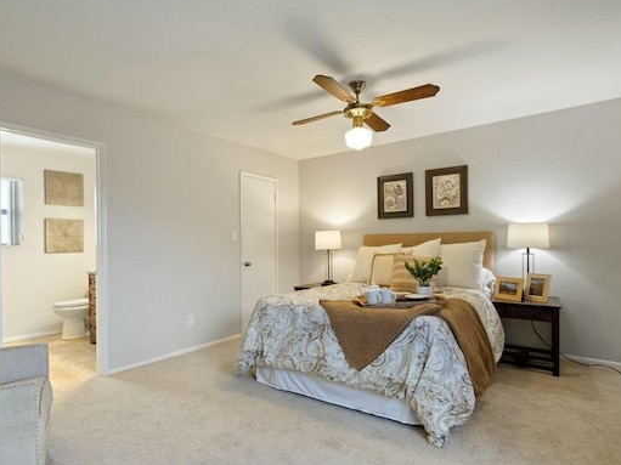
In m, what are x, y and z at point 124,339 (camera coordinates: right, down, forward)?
(-1.75, 1.01, 3.41)

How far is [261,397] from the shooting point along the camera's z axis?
8.99 ft

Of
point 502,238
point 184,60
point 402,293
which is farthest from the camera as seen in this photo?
point 502,238

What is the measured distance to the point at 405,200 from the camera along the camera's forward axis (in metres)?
4.59

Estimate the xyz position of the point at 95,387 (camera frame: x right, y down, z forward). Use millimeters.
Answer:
(-1763, 1278, 2959)

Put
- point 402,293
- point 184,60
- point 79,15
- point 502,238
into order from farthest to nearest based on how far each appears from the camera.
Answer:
point 502,238 → point 402,293 → point 184,60 → point 79,15

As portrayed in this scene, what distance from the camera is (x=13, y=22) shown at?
83.3 inches

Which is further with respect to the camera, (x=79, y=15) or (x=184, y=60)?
(x=184, y=60)

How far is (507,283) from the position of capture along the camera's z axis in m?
3.49

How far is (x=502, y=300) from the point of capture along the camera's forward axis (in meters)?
3.41

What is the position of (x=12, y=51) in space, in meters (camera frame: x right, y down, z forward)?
(-1.96, -1.19, 2.43)

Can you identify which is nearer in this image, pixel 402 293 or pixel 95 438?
pixel 95 438

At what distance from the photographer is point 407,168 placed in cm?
460

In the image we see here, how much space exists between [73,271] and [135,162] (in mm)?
2636

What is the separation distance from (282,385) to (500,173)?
10.2 feet

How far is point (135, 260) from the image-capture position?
3.52 meters

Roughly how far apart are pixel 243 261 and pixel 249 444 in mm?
2754

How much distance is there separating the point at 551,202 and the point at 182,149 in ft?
12.6

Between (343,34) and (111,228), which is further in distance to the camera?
(111,228)

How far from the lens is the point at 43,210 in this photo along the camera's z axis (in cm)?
492

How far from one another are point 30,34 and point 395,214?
380 cm

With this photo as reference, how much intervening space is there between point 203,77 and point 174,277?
206 cm

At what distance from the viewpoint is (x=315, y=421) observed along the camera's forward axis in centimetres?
237
